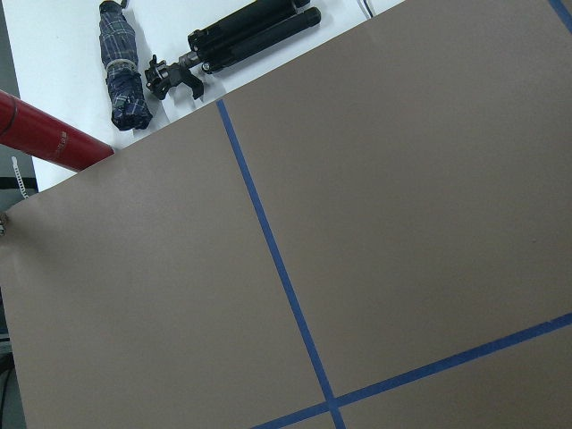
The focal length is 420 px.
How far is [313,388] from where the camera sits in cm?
45.8

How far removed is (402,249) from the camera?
1.504 ft

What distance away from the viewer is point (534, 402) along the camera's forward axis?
1.308 feet

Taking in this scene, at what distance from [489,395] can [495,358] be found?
3.6 cm

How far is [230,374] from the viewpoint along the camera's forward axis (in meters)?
0.487

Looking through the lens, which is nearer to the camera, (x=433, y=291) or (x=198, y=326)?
(x=433, y=291)

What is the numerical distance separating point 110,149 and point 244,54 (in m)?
0.272

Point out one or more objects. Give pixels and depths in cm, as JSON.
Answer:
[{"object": "tripod", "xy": [242, 37], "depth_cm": 63.7}, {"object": "folded umbrella", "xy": [126, 67], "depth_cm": 68.1}]

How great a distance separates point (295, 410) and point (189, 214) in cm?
26.9

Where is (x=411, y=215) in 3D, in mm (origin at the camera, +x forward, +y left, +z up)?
(463, -139, 1)

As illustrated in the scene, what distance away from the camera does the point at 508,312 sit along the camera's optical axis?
41.9cm

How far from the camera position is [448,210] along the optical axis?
17.83 inches

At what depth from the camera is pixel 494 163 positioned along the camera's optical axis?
448mm

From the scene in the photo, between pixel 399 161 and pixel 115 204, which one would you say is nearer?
pixel 399 161

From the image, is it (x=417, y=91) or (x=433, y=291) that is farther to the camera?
(x=417, y=91)

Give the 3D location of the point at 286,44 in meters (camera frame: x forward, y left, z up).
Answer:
(0.654, 0.000, 0.272)

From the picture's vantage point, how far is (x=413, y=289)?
0.448 metres

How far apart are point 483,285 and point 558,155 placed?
0.156 meters
